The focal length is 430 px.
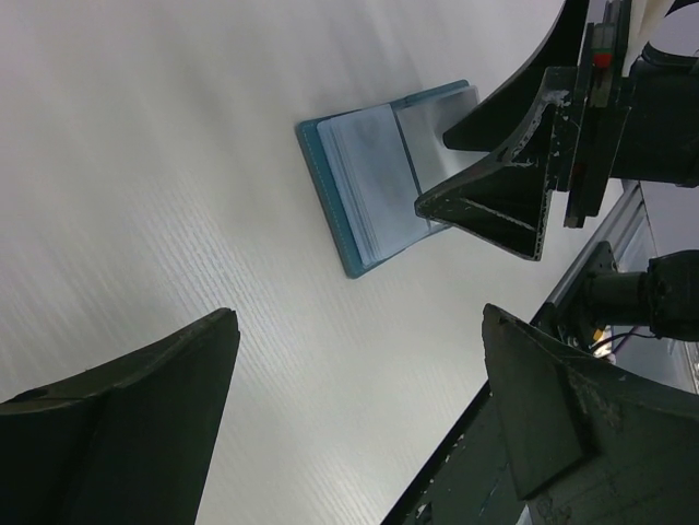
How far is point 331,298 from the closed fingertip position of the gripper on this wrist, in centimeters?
12.2

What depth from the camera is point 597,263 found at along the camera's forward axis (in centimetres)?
54.2

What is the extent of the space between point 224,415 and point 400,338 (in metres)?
0.137

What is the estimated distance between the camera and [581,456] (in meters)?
0.081

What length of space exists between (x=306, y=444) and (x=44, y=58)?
0.230m

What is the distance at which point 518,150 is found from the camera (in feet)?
0.646

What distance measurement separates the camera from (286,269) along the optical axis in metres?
0.250

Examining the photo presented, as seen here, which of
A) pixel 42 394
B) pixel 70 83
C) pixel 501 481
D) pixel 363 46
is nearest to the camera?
pixel 42 394

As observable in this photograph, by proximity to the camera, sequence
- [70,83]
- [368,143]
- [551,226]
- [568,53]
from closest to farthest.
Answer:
[70,83]
[568,53]
[368,143]
[551,226]

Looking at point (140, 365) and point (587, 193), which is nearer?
point (140, 365)

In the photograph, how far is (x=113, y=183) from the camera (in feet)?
0.631

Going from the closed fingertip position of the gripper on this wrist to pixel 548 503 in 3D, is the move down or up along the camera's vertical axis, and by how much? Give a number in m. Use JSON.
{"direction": "down", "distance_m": 0.035}

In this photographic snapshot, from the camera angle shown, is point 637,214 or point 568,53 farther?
point 637,214

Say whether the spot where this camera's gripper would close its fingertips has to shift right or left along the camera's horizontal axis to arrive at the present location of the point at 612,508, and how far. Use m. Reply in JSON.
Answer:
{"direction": "right", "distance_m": 0.044}

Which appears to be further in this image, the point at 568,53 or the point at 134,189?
the point at 568,53

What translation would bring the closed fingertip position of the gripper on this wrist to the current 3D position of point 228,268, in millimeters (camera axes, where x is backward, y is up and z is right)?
(-77, 16, -68)

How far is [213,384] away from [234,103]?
0.551 ft

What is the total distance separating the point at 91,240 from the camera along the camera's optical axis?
0.185 metres

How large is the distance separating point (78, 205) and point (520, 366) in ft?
0.609

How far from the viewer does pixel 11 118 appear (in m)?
0.170

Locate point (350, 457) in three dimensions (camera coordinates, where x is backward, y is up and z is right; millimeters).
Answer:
(-272, -124, -3)

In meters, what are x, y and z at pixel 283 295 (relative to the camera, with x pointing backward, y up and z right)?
(-0.248, -0.019, -0.042)

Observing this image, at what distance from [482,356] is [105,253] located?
303 millimetres

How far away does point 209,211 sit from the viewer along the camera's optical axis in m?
0.221

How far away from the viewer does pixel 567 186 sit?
0.641 feet

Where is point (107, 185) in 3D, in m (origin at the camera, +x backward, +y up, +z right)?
(-0.191, 0.035, -0.112)

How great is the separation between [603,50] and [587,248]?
43.0 cm
